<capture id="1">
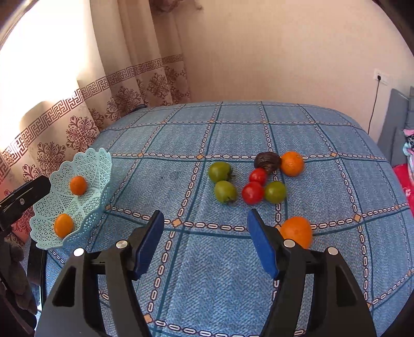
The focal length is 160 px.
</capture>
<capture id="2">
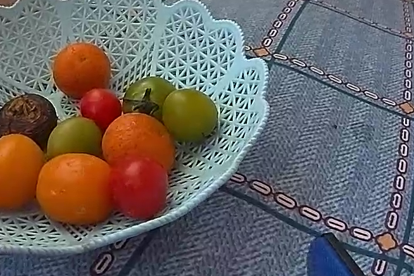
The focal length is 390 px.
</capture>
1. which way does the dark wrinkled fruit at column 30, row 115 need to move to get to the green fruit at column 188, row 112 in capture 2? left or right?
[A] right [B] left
A
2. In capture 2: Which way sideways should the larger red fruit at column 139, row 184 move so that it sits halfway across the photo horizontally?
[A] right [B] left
A
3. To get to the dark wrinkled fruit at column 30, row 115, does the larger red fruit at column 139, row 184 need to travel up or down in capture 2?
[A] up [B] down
A
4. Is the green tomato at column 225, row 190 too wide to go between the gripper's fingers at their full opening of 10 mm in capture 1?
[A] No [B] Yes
B
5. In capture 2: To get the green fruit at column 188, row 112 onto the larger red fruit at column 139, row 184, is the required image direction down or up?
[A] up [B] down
B
